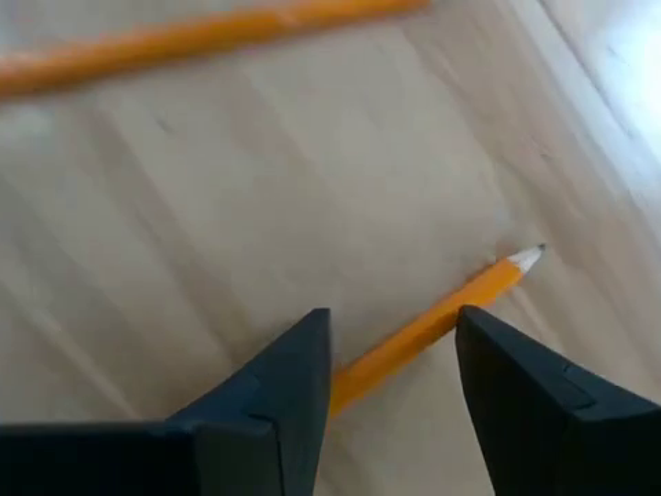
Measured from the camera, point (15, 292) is 10.2 cm away.
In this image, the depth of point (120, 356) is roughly 10.5 cm.
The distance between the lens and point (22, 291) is 10.2 cm.
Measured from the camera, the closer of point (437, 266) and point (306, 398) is point (306, 398).
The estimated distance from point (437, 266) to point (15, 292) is 10.1 cm.
